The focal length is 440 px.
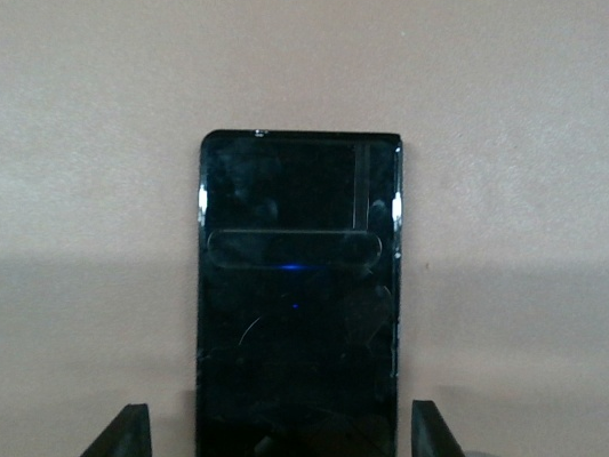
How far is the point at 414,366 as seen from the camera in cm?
16.4

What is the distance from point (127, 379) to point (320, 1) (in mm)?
157

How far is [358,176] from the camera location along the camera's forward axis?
15.6 cm

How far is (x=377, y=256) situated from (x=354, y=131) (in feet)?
0.155

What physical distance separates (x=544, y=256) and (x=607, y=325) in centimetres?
3.6

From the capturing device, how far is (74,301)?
0.531 ft

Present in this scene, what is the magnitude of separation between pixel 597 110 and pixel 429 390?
4.87 inches

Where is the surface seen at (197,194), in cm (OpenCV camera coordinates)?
(-3.9, -1.2, 16.3)

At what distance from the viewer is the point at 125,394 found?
6.36 inches

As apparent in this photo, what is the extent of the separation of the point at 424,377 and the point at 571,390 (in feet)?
0.186

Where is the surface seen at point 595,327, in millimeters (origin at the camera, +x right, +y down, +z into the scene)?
(111, 38, 164)

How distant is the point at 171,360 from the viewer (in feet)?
0.532

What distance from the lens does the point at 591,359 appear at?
16.3 centimetres

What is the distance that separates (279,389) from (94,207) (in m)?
0.094

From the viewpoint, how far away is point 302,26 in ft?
0.543

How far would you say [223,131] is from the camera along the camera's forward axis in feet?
0.514

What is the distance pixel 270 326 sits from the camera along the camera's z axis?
0.505 feet

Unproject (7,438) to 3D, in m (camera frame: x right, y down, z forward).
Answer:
(-0.109, 0.077, 0.160)
